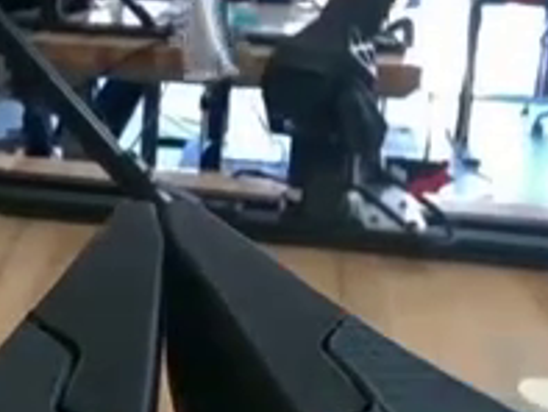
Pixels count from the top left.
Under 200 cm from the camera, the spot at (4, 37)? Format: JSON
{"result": true}

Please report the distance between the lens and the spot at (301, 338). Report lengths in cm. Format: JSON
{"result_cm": 7}

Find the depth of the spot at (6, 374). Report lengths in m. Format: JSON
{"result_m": 0.06}

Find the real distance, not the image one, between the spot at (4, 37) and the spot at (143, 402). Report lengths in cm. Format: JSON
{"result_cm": 71}

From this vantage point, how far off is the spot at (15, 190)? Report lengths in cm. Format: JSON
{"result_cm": 77}

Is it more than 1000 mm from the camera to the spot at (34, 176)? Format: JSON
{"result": false}

